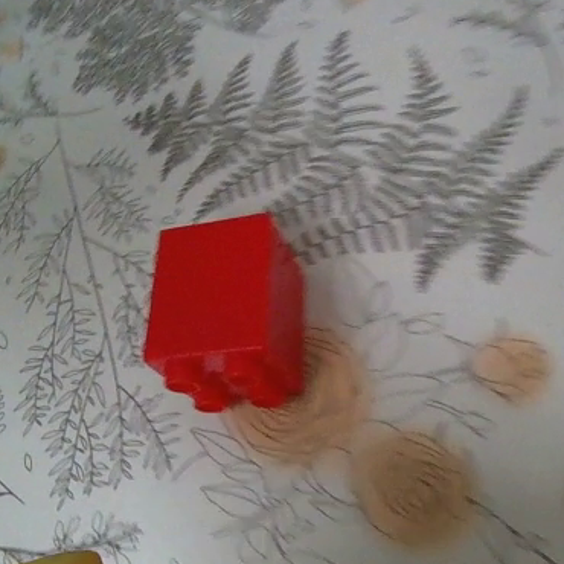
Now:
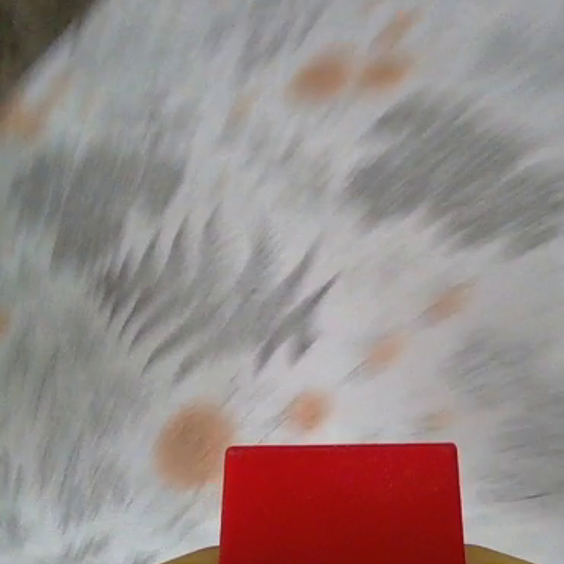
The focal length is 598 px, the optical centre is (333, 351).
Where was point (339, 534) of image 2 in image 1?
moved
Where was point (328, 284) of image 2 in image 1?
[547, 160]
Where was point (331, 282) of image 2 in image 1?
[553, 158]
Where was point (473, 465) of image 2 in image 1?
out of view
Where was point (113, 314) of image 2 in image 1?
[169, 167]
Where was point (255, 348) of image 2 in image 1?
[413, 247]
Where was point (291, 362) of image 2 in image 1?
[481, 278]
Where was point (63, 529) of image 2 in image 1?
[59, 499]
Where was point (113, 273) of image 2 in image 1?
[173, 106]
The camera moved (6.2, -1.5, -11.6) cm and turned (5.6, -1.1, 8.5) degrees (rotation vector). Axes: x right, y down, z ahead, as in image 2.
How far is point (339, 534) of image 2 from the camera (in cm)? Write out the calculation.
Same point in image 1: it moved, so can't triangulate
Depth by eye ≈ 7.8 cm
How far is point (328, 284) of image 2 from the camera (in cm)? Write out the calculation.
Same point in image 1: (547, 160)
Lens distortion: small
Corrected for the turn = (547, 160) rotated by (-5.6, 1.1, -8.5) degrees = (528, 192)
Disparity in x = 528 - 328 = 200 px
Pixels from centre = 528 - 333 = 195 px
Depth = (focal length * move right - pixels from centre * move ahead) / disparity = (598 * 6.2 - 195 * (-11.6)) / 200 = (3707.6 - (-2262)) / 200 = 5969.6 / 200 = 29.8 cm
